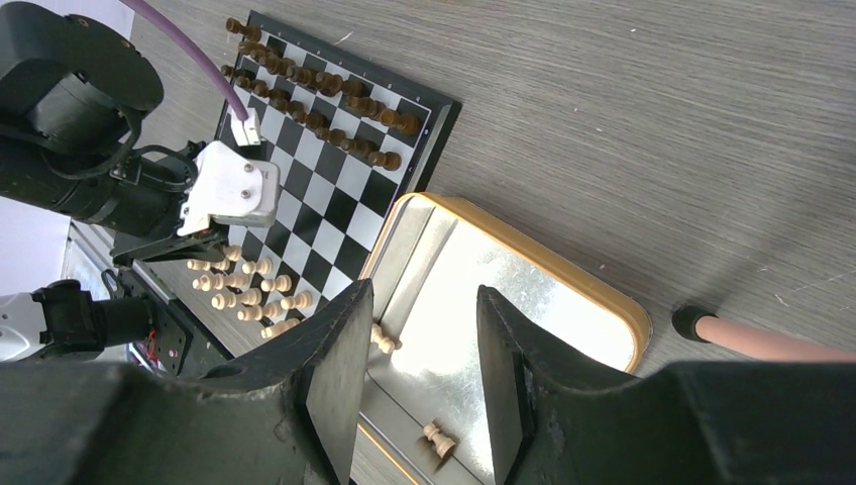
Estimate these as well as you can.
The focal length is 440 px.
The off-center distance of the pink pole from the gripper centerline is 5.8 inches to the right.
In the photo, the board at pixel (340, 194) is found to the left of the gripper.
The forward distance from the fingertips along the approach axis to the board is 8.0 inches.
